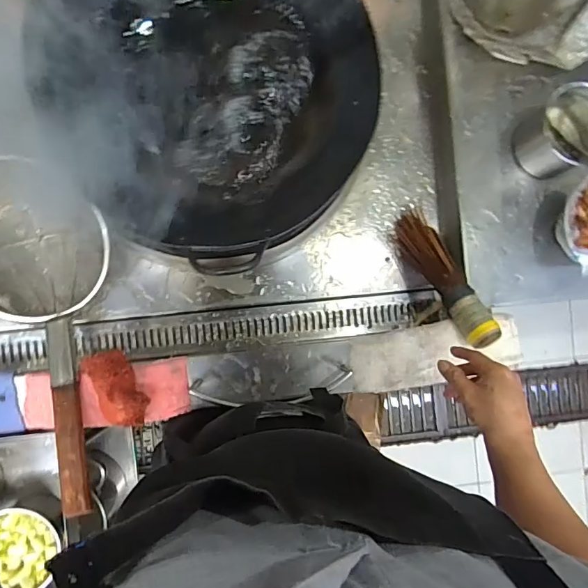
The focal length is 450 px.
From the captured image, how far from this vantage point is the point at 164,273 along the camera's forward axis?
0.763 meters

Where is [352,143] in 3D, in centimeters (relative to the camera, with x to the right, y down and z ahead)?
(7.9, -20.1, 63.2)

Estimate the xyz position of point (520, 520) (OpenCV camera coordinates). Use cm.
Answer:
(24.6, 24.7, 47.7)

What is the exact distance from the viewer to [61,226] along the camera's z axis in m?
0.704

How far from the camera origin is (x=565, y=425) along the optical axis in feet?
5.533

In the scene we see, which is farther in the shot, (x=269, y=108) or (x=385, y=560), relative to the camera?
(x=269, y=108)

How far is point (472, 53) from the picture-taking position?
2.620 feet

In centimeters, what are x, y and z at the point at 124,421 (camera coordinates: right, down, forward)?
(-24.0, 18.1, 61.3)

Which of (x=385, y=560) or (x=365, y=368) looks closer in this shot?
(x=385, y=560)

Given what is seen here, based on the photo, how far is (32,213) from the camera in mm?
688

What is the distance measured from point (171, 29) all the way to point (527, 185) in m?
0.606

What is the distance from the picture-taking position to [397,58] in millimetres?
841

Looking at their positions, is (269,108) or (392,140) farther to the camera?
(392,140)

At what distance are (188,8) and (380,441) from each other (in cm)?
133.6

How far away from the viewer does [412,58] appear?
2.764 feet

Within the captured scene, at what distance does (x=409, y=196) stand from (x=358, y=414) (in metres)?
0.956

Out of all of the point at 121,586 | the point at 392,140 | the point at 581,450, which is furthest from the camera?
the point at 581,450

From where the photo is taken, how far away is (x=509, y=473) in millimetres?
492

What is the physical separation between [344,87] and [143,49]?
0.285 meters

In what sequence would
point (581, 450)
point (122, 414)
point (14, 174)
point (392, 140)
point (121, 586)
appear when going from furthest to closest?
point (581, 450) → point (392, 140) → point (14, 174) → point (122, 414) → point (121, 586)

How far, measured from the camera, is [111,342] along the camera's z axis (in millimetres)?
737

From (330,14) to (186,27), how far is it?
0.670 feet

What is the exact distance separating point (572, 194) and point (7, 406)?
923 mm
